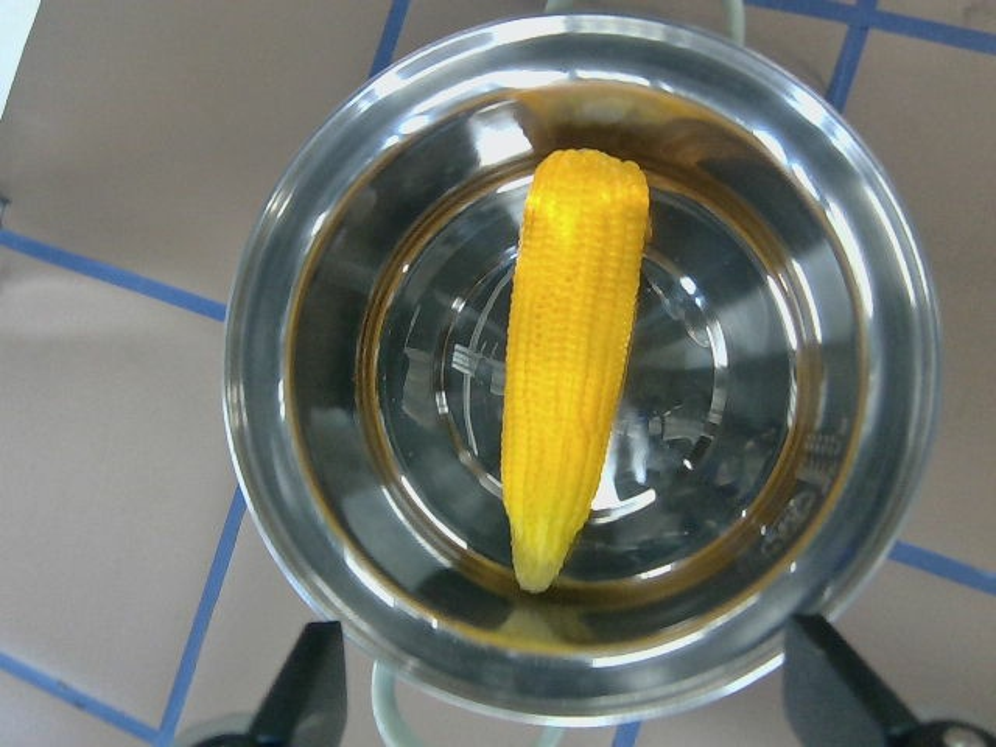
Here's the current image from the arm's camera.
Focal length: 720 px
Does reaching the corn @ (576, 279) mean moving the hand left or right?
Right.
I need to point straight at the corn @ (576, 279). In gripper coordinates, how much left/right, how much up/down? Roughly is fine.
Right: 0.01 m; up: 0.08 m.
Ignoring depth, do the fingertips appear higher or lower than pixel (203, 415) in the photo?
Lower.
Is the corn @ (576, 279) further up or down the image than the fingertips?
Up.
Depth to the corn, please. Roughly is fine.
0.26 m.
